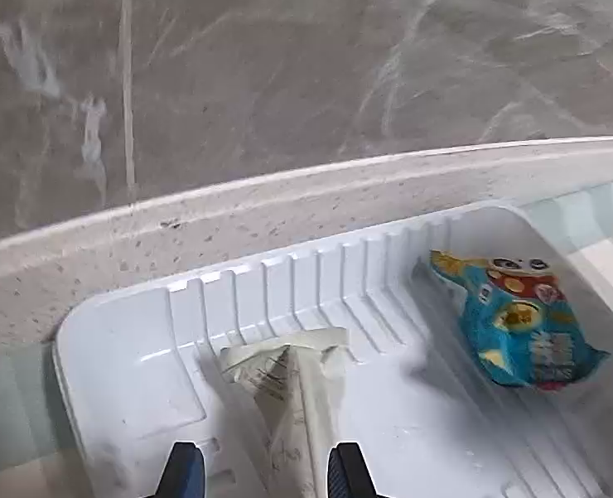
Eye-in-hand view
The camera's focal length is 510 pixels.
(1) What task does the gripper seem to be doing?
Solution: It seems to be picking up or putting down a pale, paper-like packet.
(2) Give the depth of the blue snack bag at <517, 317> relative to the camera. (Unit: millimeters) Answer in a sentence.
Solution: The camera sees the blue snack bag at <517, 317> at a depth of 228mm.
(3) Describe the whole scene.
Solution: A white plastic tray with ribbed sides holds a pale, paper-like packet and a shiny blue snack bag with a colourful printed design. The tray sits on a pale green and white surface, in front of a speckled, light-coloured ledge and a grey marble-look wall. Two dark gripper fingers reach in from the bottom, on either side of the pale packet.
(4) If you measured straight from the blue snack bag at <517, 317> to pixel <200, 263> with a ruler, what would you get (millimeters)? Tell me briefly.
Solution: Straight-line distance, the blue snack bag at <517, 317> to pixel <200, 263>: 150mm.
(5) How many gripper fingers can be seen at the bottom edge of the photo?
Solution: Two dark gripper fingers can be seen.
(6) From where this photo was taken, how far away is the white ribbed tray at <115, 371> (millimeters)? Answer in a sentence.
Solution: Relative to the camera, the white ribbed tray at <115, 371> sits at a depth of 202mm.
